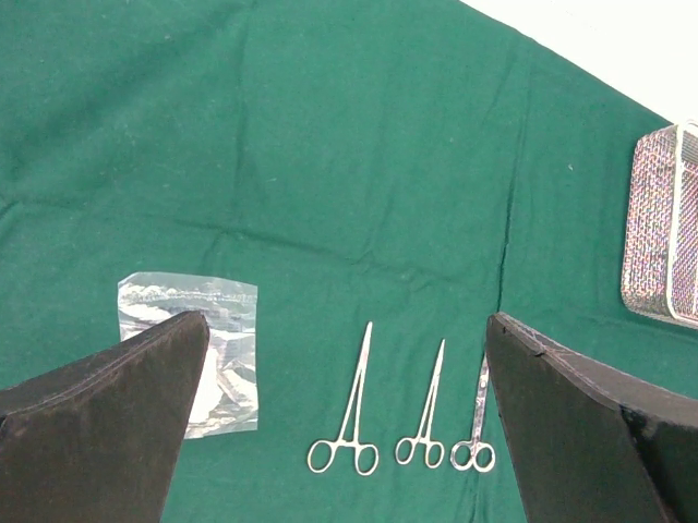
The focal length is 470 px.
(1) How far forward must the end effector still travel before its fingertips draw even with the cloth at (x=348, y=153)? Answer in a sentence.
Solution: For the fingertips to be even with the cloth, the arm must advance 28.0 cm.
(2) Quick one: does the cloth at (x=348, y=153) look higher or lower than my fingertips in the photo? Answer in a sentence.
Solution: The cloth at (x=348, y=153) is higher in the photo.
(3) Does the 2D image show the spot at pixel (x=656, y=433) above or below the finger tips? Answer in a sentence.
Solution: In the 2D image, the spot at pixel (x=656, y=433) is below the finger tips.
